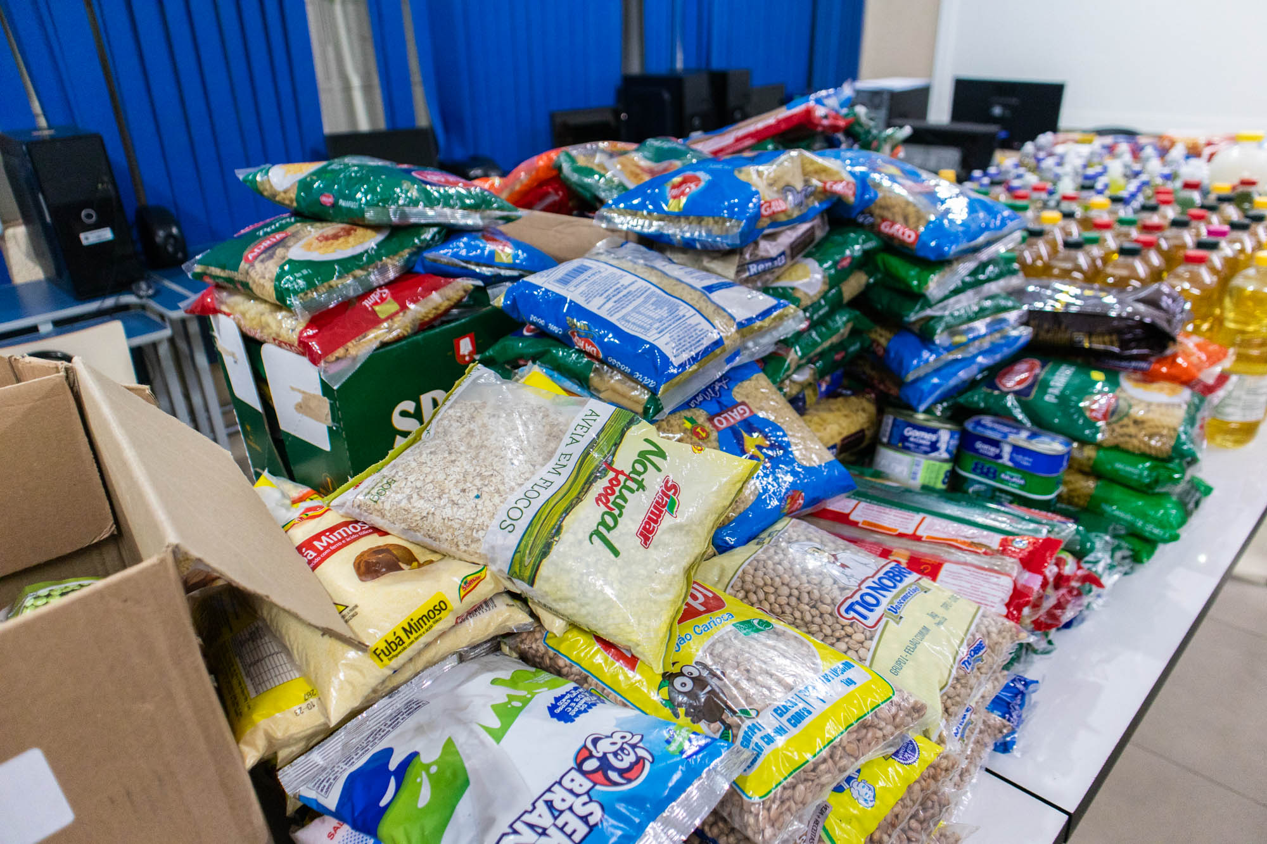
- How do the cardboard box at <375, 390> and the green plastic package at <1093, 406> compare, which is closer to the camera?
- The cardboard box
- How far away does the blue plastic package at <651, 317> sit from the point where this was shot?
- 65.8 centimetres
